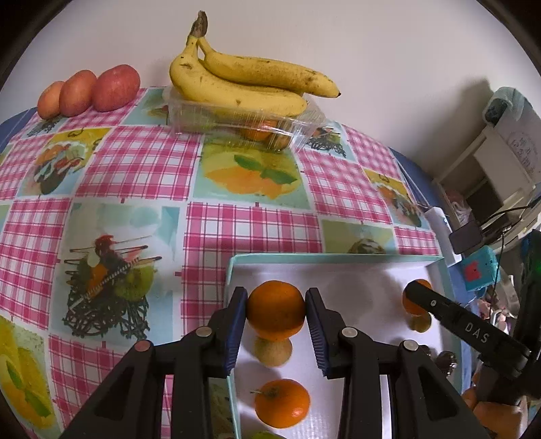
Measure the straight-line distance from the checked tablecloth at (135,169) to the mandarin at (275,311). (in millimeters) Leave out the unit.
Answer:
179
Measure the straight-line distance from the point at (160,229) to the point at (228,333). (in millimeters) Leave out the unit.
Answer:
113
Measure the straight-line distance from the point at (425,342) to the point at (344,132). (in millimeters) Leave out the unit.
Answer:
367
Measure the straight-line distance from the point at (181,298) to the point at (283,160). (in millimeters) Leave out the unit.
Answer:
185
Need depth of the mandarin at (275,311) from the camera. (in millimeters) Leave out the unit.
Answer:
97
